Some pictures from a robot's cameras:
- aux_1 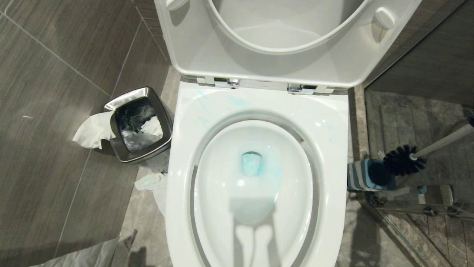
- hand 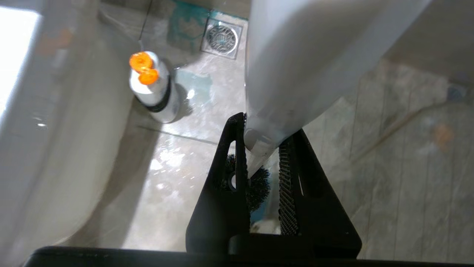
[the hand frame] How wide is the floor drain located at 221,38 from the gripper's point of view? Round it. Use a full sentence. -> A gripper closing on the floor drain located at 221,38 needs an opening of about 4 inches.
